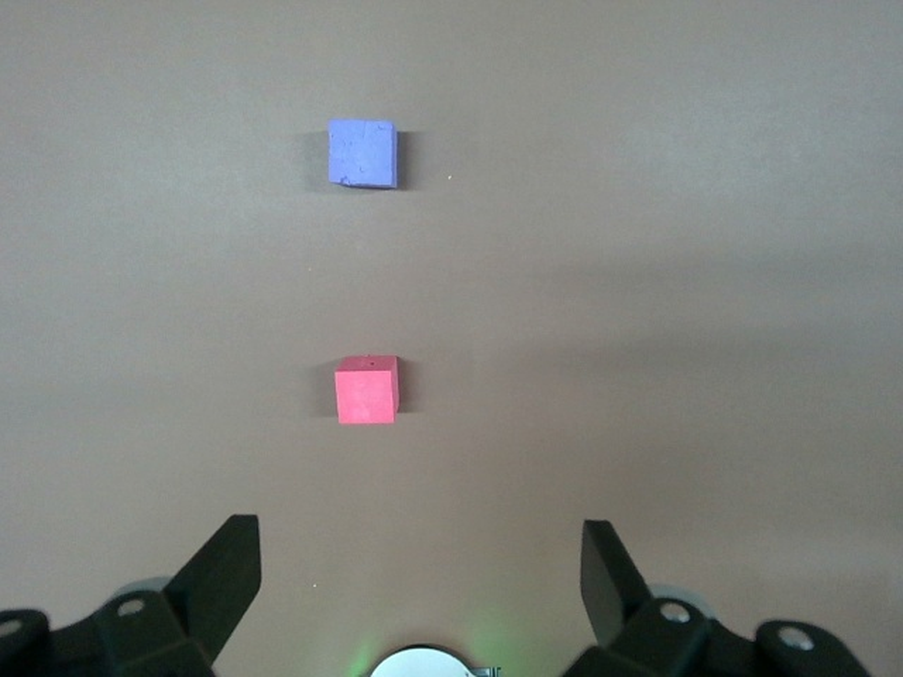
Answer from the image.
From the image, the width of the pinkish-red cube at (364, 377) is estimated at 0.065 meters.
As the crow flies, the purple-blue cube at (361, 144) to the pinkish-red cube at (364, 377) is 0.233 meters.
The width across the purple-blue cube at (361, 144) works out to 0.064 meters.
